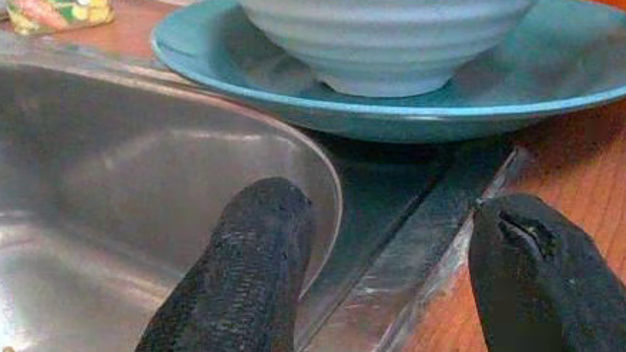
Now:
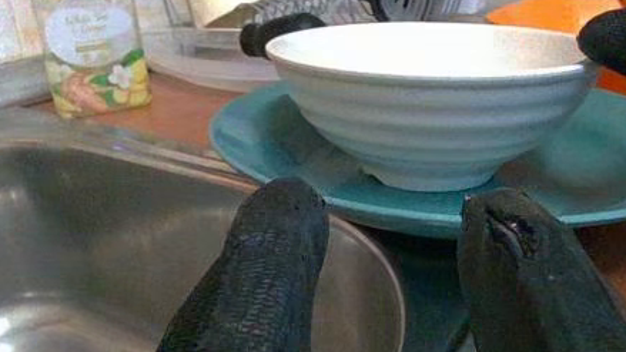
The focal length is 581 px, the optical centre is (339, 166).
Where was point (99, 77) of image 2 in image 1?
out of view
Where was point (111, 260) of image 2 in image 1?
[75, 178]
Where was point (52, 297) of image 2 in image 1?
[19, 217]
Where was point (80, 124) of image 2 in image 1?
[38, 42]
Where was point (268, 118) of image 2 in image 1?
[220, 28]
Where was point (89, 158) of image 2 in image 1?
[44, 74]
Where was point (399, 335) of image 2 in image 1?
[334, 233]
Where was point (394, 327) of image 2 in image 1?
[331, 226]
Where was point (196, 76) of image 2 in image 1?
out of view
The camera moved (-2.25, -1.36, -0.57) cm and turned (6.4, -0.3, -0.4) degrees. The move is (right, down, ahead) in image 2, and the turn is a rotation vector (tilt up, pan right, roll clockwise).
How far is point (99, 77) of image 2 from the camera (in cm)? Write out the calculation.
Match in image 1: out of view, so can't triangulate
Depth: about 45.1 cm
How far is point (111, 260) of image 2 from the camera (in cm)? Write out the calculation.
Match in image 1: (75, 178)
Lens distortion: small
Without the rotation = (75, 178) rotated by (-6.4, 0.3, 0.4) degrees = (76, 241)
Shift in x = 76 - 111 = -35 px
Pixels from centre = 76 - 339 = -263 px
Depth = (focal length * move right - pixels from centre * move ahead) / shift = (581 * (-2.25) - (-263) * (-0.57)) / (-35) = (-1307.25 - 149.91) / (-35) = -1457.16 / (-35) = 41.6 cm
